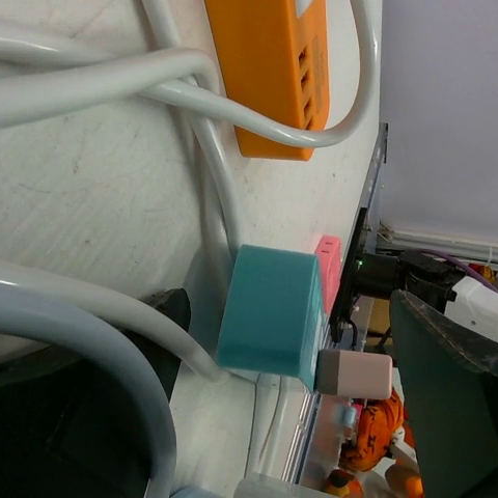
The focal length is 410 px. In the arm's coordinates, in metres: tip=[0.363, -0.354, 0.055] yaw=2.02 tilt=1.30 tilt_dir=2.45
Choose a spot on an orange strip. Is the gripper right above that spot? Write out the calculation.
Orange strip: at (273, 78)
Spot straight below the gripper: (286, 299)
Error right in the picture ≈ 0.041 m (as if seen from straight overhead; perspective puts the point's pixel left of the landing spot)
Error up in the picture ≈ 0.071 m
Picture right, in the arm's axes = (cos(yaw), sin(yaw)) = (cos(2.02), sin(2.02)) = (-0.434, 0.901)
Picture up, in the arm's axes = (-sin(yaw), cos(yaw)) = (-0.901, -0.434)
Move = error right · picture right + error up · picture up = 0.041 · (-0.434, 0.901) + 0.071 · (-0.901, -0.434) = (-0.082, 0.006) m
Goal = tip + move = (0.363, -0.354) + (-0.082, 0.006) = (0.281, -0.348) m
Distance to move = √((-0.082)² + 0.006²) = 0.082 m
Lined up (within 0.02 m)? 0.082 ≥ 0.02, so no
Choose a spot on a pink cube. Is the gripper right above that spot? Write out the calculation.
Pink cube: at (353, 375)
Spot straight below the gripper: (286, 299)
Error right in the picture ≈ 0.060 m
Error up in the picture ≈ -0.088 m
Picture right, in the arm's axes = (cos(yaw), sin(yaw)) = (cos(2.02), sin(2.02)) = (-0.434, 0.901)
Picture up, in the arm's axes = (-sin(yaw), cos(yaw)) = (-0.901, -0.434)
Move = error right · picture right + error up · picture up = 0.060 · (-0.434, 0.901) + (-0.088) · (-0.901, -0.434) = (0.053, 0.092) m
Goal = tip + move = (0.363, -0.354) + (0.053, 0.092) = (0.416, -0.262) m
Distance to move = √(0.053² + 0.092²) = 0.106 m
Lined up (within 0.02 m)? 0.106 ≥ 0.02, so no
